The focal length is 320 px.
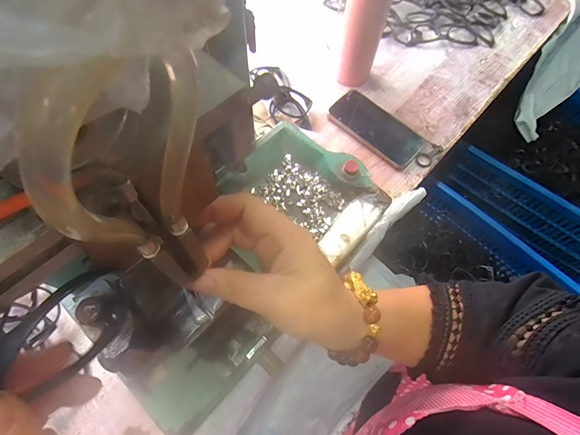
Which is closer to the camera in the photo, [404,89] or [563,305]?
[563,305]

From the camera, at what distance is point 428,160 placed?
51.7cm

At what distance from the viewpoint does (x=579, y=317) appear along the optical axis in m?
0.239

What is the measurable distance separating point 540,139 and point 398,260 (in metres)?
0.711

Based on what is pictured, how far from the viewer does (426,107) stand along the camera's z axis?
22.40 inches

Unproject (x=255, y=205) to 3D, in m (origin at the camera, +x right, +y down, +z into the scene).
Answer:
(-0.022, -0.008, 0.210)

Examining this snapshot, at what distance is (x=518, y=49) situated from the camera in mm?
640

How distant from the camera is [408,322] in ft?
0.819

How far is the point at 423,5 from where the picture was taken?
0.662m

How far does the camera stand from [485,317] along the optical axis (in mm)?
268

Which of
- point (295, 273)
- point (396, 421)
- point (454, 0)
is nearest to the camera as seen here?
point (295, 273)

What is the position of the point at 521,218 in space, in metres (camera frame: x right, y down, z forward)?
(0.738, 0.002, 1.023)

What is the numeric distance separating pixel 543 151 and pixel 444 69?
73.8cm

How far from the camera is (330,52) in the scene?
0.567 metres

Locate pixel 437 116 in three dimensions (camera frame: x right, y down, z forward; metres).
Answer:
(0.256, -0.176, 0.562)

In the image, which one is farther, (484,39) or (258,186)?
(484,39)

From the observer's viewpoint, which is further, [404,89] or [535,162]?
[535,162]

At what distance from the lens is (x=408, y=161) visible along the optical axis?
514mm

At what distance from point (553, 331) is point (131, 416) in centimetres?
42.1

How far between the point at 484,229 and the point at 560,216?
10.27 inches

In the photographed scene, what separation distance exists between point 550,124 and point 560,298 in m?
1.111

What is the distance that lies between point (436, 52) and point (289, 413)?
2.285ft

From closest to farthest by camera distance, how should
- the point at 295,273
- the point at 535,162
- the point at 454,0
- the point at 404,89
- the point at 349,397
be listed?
the point at 295,273 → the point at 349,397 → the point at 404,89 → the point at 454,0 → the point at 535,162
